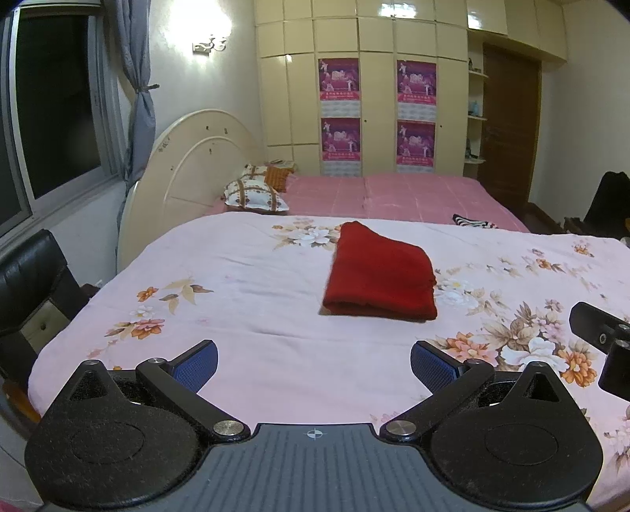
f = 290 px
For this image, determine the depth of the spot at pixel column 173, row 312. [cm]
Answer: 55.1 cm.
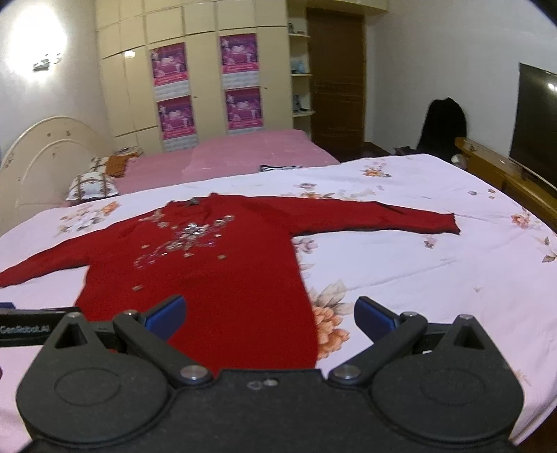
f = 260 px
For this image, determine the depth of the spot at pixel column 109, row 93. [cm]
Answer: 208.2 cm.
